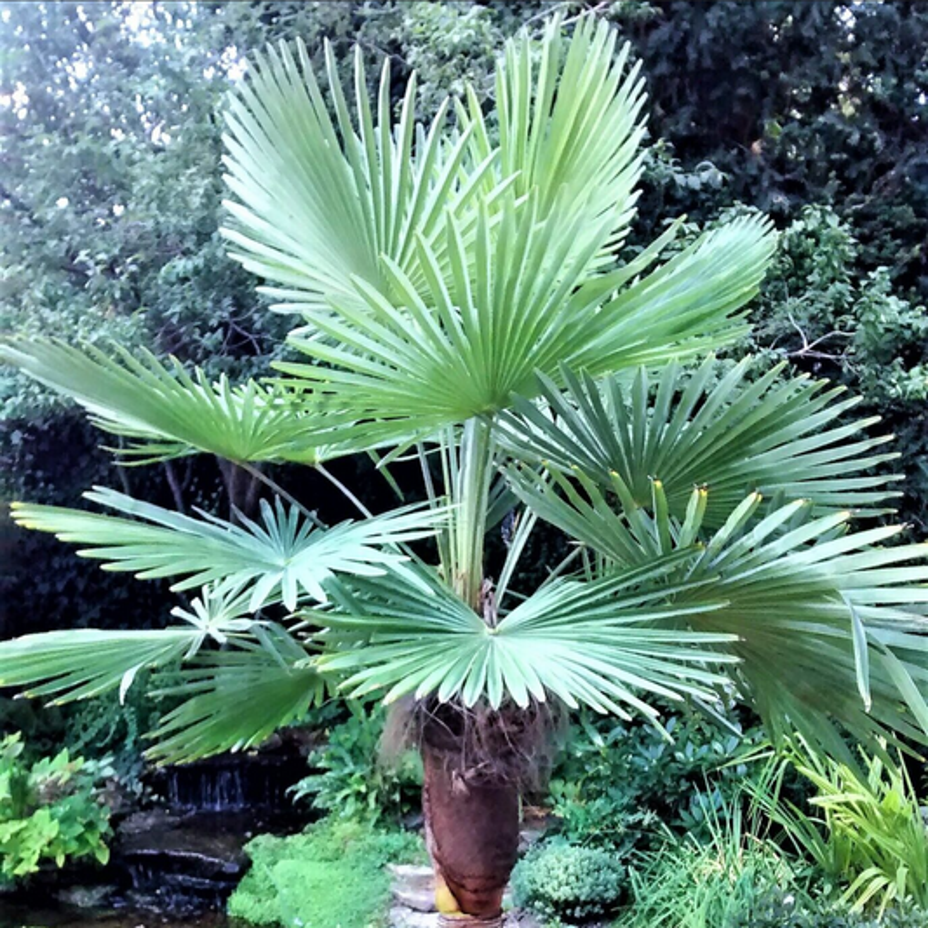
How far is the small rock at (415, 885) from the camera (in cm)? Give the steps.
Endpoints: (414, 864), (414, 911)
Physical span: about 17.4 cm
Span in pixels = 911 - 864 = 47 px
Focal length: about 830 px
Distance = focal length * physical span / span in pixels = 830 * 17.4 / 47 = 307.3 cm
